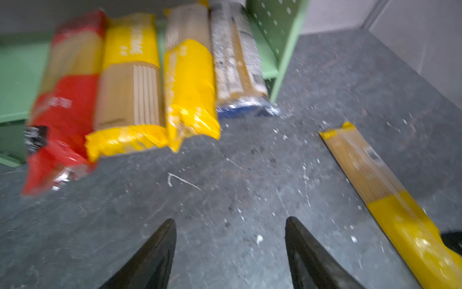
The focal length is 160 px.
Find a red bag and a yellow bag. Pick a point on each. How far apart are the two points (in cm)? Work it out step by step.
Red bag: at (60, 123), depth ~ 16.5 cm
Yellow bag: at (188, 63), depth ~ 21.1 cm
Difference in the image plane ~ 14.2 cm
Depth difference = 21.1 - 16.5 = 4.6 cm
Straight-line distance = sqrt(difference in the image plane**2 + depth difference**2) = sqrt(14.2**2 + 4.6**2) = 14.9 cm
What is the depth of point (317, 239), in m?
0.27
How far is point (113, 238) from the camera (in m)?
0.26
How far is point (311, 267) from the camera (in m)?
0.07
